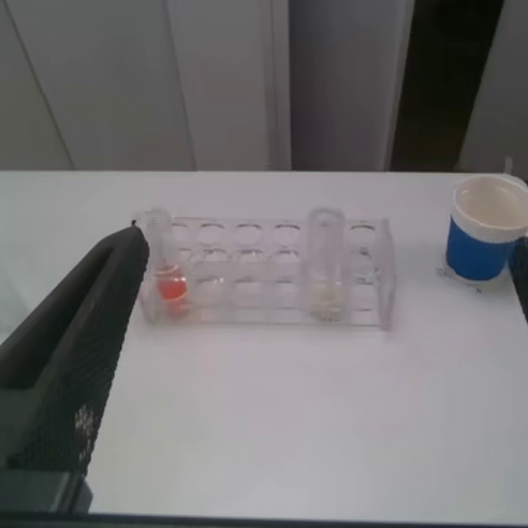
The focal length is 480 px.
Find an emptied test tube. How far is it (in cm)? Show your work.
Position in the image: (326, 280)
Endpoints: (305, 264), (345, 264)
Apparent size = 345 - 305 = 40 px
Real size ≈ 3.5 cm
Distance = focal length × real size / apparent size = 480 × 3.5 / 40 = 42.0 cm
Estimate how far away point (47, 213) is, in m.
0.579
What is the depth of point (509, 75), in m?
1.393
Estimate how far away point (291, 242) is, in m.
0.456
